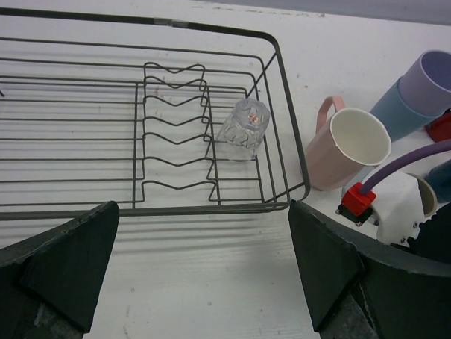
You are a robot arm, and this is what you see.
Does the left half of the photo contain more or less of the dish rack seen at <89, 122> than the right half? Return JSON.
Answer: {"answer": "more"}
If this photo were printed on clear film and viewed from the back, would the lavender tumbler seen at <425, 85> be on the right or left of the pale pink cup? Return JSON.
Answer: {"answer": "left"}
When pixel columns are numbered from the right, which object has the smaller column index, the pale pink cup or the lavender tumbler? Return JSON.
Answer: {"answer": "the lavender tumbler"}
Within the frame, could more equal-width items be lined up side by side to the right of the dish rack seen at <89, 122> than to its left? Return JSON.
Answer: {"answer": "yes"}
